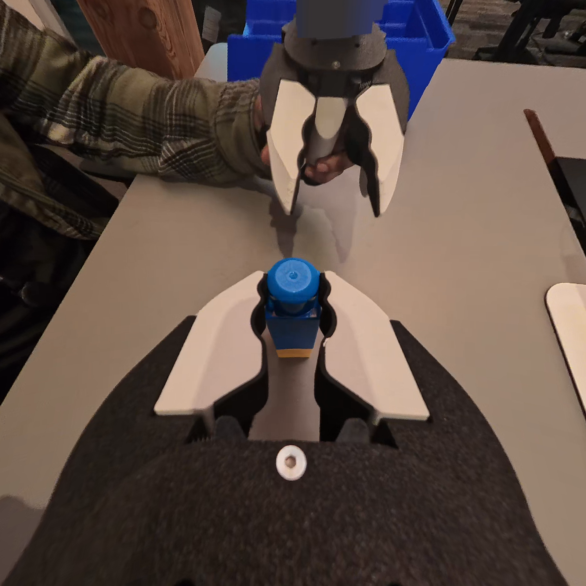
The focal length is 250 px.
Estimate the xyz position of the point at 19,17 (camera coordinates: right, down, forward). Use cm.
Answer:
(-26.7, -27.0, 24.0)

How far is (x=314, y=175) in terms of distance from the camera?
251 mm

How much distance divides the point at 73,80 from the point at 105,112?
0.112 ft

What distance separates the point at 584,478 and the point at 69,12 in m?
4.147

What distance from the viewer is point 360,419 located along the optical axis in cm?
6.5

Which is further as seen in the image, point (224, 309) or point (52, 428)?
point (52, 428)

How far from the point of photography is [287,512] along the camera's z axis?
1.68 inches

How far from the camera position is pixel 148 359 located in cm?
7.5

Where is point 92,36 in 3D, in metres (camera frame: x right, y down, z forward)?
(-1.708, -2.181, 2.090)

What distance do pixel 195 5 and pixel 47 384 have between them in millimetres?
2594

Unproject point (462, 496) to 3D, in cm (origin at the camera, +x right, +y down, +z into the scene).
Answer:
(3.1, 3.7, 4.5)

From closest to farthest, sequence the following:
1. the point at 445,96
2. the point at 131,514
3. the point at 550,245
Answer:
1. the point at 131,514
2. the point at 550,245
3. the point at 445,96

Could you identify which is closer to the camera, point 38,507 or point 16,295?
point 38,507

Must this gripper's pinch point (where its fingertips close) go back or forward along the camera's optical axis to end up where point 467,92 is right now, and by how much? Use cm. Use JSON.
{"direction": "forward", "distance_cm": 29.3}

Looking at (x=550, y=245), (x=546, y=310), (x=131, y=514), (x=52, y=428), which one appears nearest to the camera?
(x=131, y=514)

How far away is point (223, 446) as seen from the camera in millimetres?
51

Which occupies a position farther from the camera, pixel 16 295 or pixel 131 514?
pixel 16 295

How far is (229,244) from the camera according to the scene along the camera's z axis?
0.974 ft

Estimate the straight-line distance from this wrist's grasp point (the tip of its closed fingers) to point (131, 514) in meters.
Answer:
0.115

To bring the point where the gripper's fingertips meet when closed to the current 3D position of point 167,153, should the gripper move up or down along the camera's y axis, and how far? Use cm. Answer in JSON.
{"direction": "up", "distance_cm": 15.9}

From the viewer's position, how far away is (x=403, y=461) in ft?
0.162

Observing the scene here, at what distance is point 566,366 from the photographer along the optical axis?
0.777 feet

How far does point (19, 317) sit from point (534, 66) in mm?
925

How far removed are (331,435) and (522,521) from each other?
0.185 m

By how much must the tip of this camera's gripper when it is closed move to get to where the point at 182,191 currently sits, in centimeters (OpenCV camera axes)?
(-14.9, -12.8, 18.9)

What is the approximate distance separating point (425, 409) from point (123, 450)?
7.2cm

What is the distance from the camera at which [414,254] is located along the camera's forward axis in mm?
291
